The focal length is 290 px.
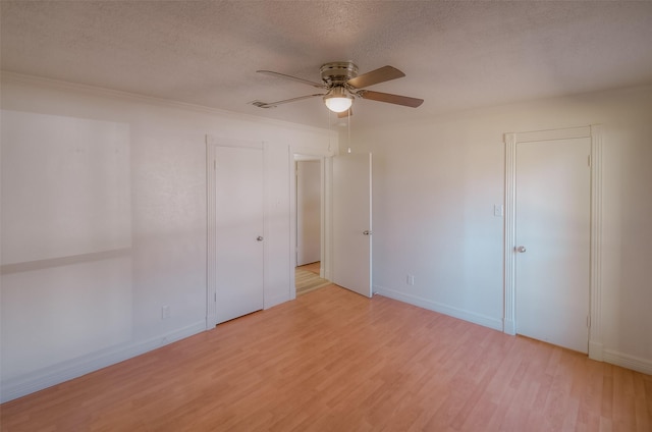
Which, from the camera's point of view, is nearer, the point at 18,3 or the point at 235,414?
the point at 18,3

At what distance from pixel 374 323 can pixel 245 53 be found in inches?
113

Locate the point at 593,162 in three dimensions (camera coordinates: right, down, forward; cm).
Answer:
(234, -47, 258)

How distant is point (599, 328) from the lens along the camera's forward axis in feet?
8.63

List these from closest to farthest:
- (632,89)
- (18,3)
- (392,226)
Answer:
(18,3) → (632,89) → (392,226)

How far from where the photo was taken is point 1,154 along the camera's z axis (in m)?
2.10

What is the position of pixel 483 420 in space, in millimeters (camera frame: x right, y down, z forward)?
(1040, 1349, 1945)

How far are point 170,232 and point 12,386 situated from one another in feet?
5.04

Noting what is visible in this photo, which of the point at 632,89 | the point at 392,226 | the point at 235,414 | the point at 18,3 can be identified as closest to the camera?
the point at 18,3

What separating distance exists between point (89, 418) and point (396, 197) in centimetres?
360

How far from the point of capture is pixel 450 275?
3.51 meters

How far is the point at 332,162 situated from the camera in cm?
454

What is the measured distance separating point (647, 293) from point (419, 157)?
93.8 inches

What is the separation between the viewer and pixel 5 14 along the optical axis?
1420mm

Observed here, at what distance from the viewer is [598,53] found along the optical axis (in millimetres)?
1836

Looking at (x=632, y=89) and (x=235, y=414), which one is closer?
(x=235, y=414)

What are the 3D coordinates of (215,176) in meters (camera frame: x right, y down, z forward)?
(-1.21, -0.43, 3.23)

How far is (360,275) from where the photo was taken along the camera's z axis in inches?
165

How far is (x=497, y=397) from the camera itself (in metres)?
2.15

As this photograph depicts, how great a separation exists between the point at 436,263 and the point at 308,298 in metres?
1.78

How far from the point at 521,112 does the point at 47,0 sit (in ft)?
11.7

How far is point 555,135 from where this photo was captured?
275 centimetres

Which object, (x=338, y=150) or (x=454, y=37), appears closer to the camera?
(x=454, y=37)
